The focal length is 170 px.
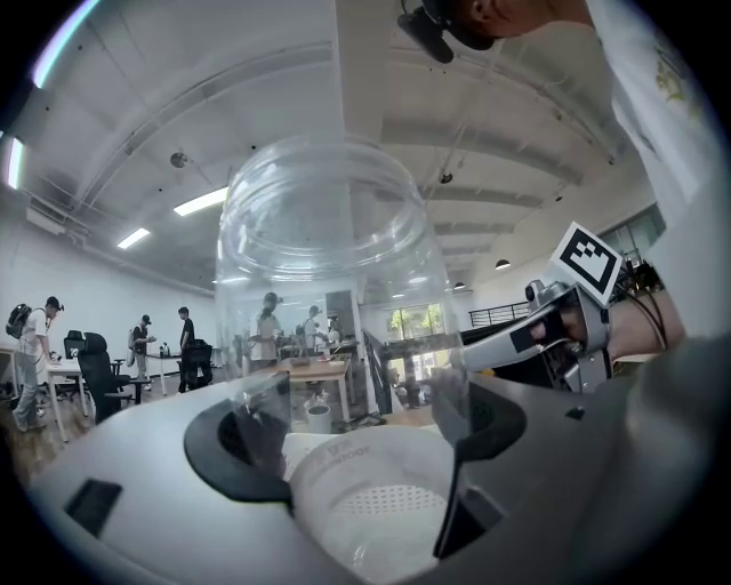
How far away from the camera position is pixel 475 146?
2.034m

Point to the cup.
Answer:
(326,264)

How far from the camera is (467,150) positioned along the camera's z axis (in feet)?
6.957

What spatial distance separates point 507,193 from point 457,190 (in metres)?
1.566

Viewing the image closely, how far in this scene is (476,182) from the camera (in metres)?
3.072

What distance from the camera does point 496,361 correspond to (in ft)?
0.384

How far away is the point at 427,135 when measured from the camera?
6.461ft

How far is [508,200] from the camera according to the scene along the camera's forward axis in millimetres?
3506

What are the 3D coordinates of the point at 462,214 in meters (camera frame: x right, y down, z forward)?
(2.729, -2.099, 4.219)

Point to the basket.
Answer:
(377, 515)

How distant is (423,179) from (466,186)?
3.876 ft

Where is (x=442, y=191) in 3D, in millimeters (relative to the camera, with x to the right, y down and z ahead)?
(1777, -2226, 3411)

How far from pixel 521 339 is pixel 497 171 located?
451.4cm

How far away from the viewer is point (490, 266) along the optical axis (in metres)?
5.681

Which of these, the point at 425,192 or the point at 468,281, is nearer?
the point at 425,192

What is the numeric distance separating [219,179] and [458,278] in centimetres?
766.6

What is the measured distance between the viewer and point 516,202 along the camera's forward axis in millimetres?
3521
